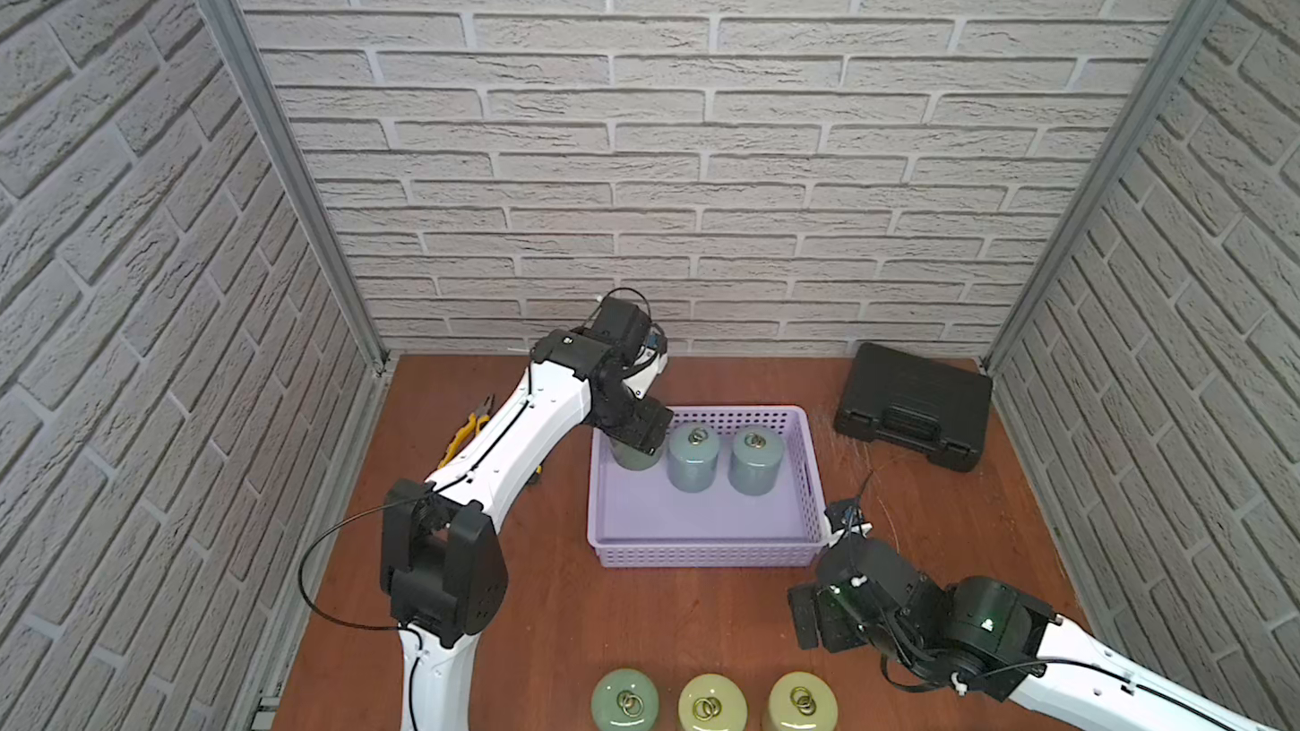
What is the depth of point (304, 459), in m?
1.03
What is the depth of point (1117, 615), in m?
0.95
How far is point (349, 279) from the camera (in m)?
1.11
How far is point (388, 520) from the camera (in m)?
0.53
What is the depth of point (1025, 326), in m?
1.16
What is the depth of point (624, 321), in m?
0.72
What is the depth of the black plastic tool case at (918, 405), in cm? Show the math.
Opposite edges: (849, 382), (987, 428)
Real size ≈ 24.2 cm
Apparent size = √((987 - 849)² + (428 - 382)²) = 145 px
Focal length ≈ 650 px
Depth = focal length · real size / apparent size = 650 · 24.2 / 145 = 108.5 cm
